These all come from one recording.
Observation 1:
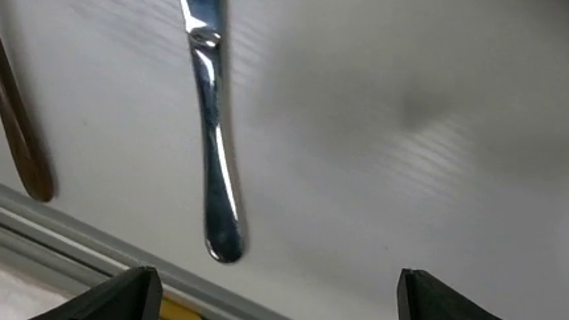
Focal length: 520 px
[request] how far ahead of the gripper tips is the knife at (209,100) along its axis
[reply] 6.8 centimetres forward.
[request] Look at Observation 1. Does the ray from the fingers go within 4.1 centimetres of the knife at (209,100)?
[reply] Yes.
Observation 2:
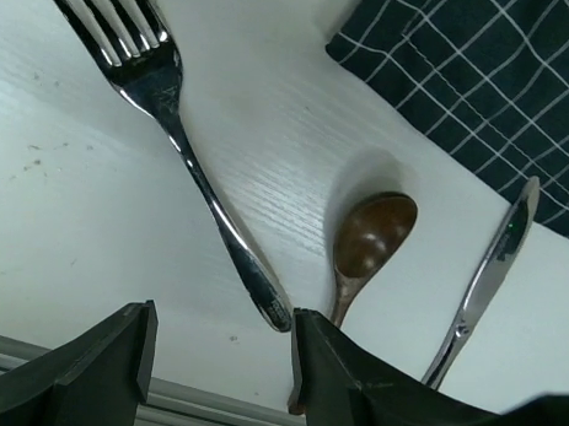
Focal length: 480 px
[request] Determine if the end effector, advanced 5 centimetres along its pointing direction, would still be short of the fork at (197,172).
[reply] Yes.
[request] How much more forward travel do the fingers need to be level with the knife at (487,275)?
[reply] That'd be 6.9 centimetres.
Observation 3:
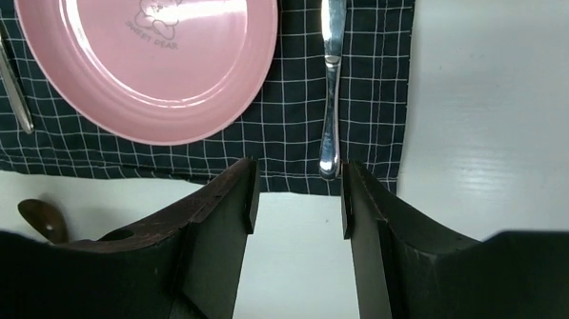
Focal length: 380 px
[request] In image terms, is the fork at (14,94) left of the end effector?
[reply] Yes.
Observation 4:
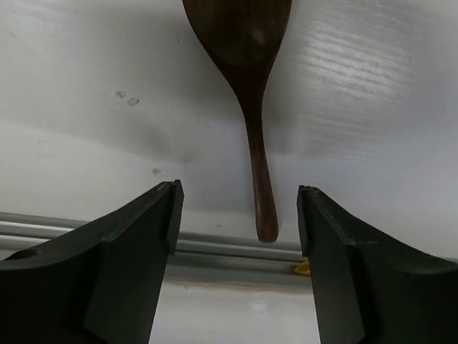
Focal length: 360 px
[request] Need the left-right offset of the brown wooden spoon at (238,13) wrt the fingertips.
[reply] Should be 0.2 centimetres right.
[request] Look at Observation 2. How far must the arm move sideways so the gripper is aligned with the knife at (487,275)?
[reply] Around 13.1 centimetres right.
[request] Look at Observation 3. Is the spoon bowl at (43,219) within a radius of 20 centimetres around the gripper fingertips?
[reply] No.
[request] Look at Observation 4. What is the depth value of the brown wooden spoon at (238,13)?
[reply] Looks like 10.3 centimetres.
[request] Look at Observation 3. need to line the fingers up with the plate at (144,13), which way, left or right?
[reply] Hmm, left.
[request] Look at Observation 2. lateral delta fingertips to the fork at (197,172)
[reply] About 1.1 centimetres left, I think.
